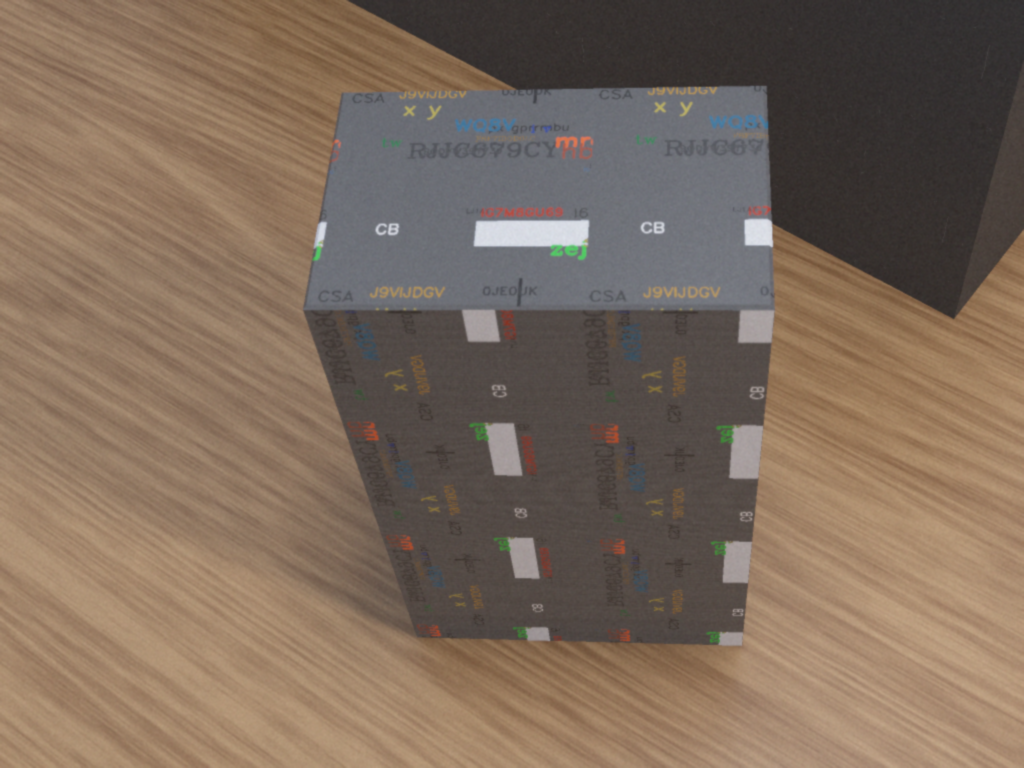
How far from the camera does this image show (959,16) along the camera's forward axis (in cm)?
39.5

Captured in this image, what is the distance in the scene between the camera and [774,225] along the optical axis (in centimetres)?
51.7

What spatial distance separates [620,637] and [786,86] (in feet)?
0.583

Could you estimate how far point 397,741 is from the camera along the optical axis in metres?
0.425

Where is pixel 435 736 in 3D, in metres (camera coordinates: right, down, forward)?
(-0.022, 0.101, 0.425)

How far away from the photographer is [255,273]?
0.526m

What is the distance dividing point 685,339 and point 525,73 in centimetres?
27.1

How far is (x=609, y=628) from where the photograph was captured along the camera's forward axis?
16.81 inches

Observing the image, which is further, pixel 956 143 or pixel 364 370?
pixel 956 143

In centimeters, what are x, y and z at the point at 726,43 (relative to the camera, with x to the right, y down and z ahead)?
(6.7, -10.7, 46.5)

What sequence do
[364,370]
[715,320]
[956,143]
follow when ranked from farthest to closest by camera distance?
[956,143], [364,370], [715,320]

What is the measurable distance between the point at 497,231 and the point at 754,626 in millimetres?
178

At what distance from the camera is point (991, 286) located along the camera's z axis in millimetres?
494

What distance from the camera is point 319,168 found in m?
0.551

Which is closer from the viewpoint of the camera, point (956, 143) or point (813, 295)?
point (956, 143)

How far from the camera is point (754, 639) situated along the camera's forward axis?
0.432 metres

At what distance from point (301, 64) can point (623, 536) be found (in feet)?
0.933

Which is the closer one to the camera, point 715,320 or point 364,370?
point 715,320

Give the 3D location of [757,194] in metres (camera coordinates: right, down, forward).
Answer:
(0.051, -0.040, 0.310)

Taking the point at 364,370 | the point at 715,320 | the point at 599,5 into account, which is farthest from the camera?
the point at 599,5

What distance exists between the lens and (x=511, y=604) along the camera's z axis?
16.44 inches

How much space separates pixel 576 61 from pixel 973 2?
169mm

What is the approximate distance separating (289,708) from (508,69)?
255 millimetres
